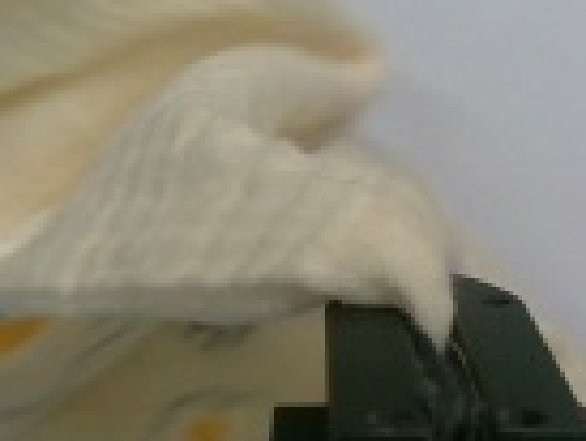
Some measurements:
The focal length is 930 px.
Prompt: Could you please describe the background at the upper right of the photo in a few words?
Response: A plain, pale greyish surface

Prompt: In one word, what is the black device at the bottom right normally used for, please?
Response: Gripping

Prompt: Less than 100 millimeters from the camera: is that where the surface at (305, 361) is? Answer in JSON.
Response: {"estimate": false}

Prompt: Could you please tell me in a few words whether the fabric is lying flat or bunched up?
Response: Bunched up and folded

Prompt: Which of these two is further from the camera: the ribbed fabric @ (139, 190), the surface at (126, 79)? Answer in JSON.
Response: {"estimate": "surface at (126, 79)"}

